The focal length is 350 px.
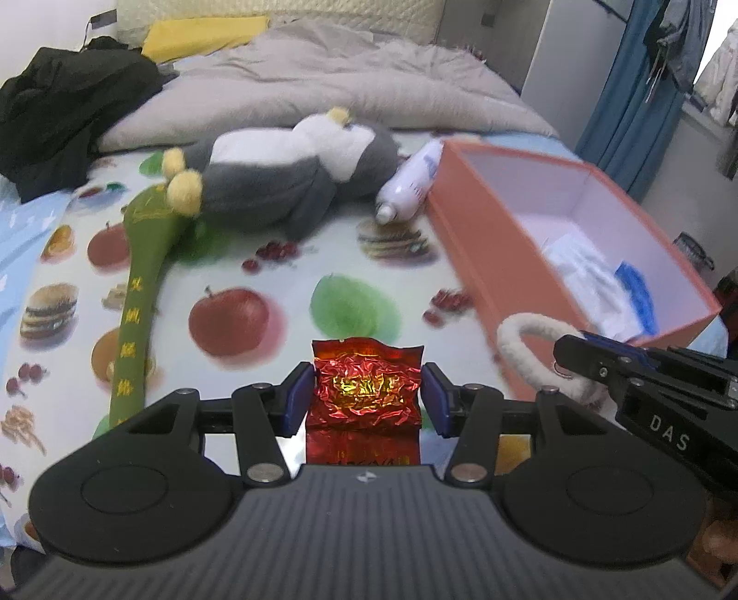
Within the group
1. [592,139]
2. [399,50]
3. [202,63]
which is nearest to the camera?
[202,63]

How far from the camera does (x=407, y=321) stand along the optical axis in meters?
0.36

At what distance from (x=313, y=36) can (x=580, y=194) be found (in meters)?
0.94

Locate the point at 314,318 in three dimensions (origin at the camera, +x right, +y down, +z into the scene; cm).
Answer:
(-5.4, 2.9, 34.4)

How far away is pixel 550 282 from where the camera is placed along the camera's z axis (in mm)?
258

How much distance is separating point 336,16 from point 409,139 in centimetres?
139.2

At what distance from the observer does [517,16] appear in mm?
1430

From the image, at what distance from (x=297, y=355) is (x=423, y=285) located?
0.551 feet

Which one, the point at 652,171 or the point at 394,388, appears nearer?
the point at 394,388

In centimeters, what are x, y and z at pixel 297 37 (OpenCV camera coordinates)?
(-23.3, -83.2, 89.8)

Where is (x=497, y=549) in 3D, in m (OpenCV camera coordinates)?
(0.020, 0.040, 0.039)

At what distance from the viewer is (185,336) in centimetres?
30.4

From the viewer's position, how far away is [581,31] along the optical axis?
51.41 inches

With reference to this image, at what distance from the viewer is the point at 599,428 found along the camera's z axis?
0.226 feet

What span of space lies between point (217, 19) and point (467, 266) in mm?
1791

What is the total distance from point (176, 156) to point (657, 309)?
70.7 centimetres

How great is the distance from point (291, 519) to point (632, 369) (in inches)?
5.84

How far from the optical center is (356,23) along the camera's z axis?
1467 millimetres

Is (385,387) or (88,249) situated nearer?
(385,387)

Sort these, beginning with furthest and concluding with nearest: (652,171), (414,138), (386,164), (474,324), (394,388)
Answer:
(652,171) → (414,138) → (386,164) → (474,324) → (394,388)

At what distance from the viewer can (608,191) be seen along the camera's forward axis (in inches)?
18.07

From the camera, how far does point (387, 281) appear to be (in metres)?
0.40
